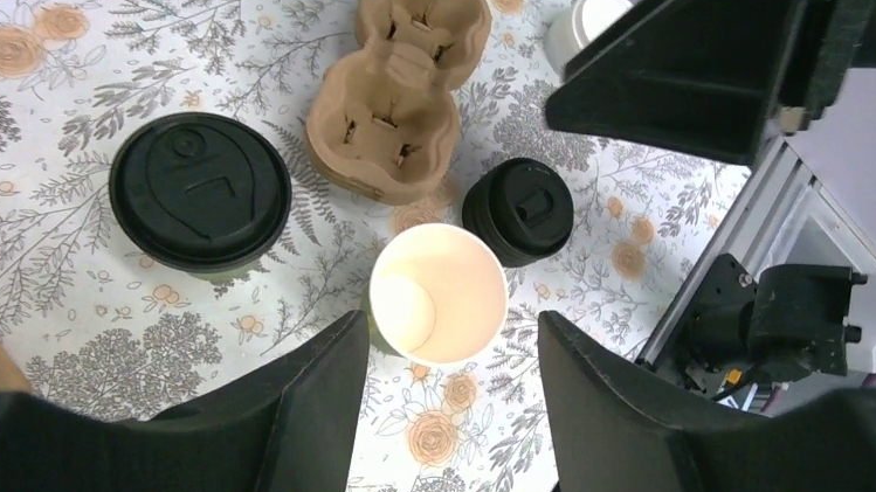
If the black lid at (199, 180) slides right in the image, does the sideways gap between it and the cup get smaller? yes
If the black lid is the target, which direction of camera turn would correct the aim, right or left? left
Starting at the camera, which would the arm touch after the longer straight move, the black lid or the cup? the cup
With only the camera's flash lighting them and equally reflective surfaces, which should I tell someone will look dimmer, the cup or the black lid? the cup
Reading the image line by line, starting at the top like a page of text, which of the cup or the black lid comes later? the cup
